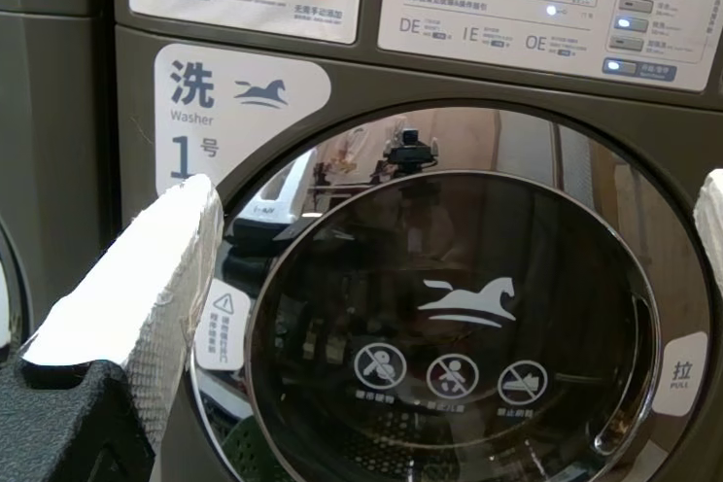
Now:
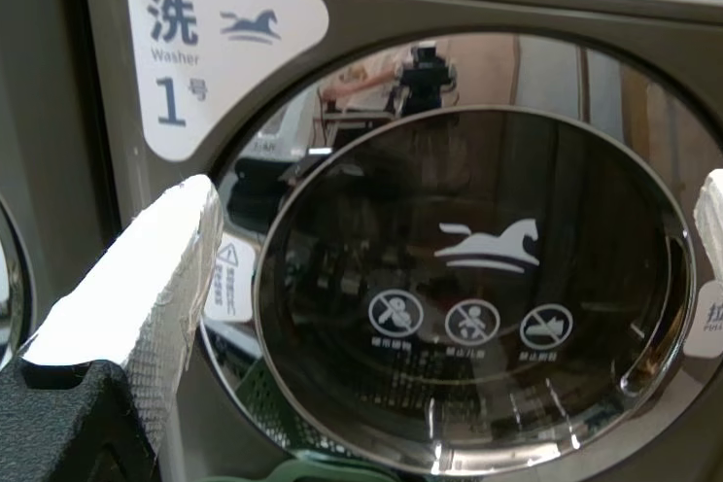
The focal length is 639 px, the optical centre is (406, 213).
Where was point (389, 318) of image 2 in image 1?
[373, 370]
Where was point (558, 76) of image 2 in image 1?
[533, 148]
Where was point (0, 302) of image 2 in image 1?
out of view
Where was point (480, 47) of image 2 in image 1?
[463, 118]
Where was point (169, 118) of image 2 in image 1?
[181, 172]
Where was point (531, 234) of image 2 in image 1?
[507, 291]
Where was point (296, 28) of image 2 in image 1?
[302, 96]
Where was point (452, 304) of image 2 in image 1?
[433, 359]
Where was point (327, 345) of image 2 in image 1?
[313, 397]
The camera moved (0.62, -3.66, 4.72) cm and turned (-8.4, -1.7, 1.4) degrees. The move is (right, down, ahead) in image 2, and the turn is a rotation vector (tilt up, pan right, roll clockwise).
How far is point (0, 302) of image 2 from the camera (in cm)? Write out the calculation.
In image 1: out of view, so can't triangulate
Estimated depth ≈ 61.8 cm
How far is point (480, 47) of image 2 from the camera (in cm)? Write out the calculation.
In image 1: (463, 118)
Lens distortion: small
Corrected for the turn = (463, 118) rotated by (8.4, 1.7, -1.4) degrees = (481, 17)
Disparity in y = 17 − 47 = -30 px
Pixels from centre = 17 − 213 = -196 px
Depth = (focal length × move down − pixels from centre × move ahead) ÷ disparity = (639 × (-3.66) − (-196) × 4.72) ÷ (-30) = (-2338.74 − (-925.12)) ÷ (-30) = -1413.62 ÷ (-30) = 47.1 cm
